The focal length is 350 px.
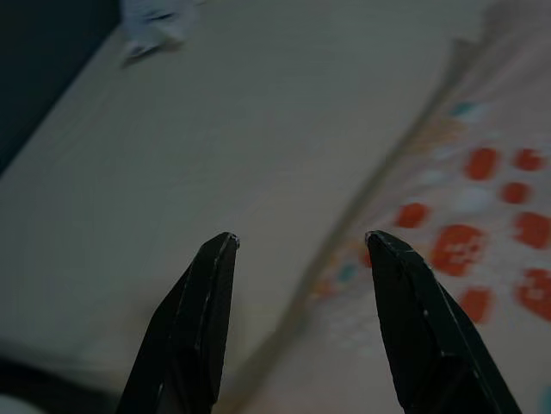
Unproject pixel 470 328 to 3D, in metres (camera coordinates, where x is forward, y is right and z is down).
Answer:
(0.073, 0.040, 0.025)

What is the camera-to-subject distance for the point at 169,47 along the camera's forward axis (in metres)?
0.74

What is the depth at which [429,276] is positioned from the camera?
0.277 ft

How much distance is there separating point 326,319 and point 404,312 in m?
0.20

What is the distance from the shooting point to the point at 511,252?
256mm

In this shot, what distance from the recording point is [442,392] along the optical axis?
7.0 cm

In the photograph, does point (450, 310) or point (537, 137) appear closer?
point (450, 310)

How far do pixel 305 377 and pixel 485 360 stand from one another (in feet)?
0.67

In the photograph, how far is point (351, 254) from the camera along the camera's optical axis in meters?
0.31

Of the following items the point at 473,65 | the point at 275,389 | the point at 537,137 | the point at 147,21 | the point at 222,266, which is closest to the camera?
the point at 222,266

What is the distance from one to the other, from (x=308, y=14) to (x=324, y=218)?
1.769 ft

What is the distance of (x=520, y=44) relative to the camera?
0.39 m

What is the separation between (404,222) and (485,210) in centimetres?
6.1

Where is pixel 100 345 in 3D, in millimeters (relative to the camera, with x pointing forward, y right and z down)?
(404, -206, 159)

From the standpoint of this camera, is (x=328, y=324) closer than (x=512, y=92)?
Yes

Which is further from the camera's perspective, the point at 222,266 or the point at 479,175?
the point at 479,175

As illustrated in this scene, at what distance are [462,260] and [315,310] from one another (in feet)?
0.39

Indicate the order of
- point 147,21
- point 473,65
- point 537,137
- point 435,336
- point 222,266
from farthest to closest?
point 147,21, point 473,65, point 537,137, point 222,266, point 435,336

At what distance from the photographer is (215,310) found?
8.2 cm

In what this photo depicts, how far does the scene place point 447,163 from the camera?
0.32 meters

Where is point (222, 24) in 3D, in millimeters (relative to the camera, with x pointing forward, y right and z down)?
(764, -124, -395)

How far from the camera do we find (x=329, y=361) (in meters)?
0.25

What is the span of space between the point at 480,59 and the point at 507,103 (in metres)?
0.10
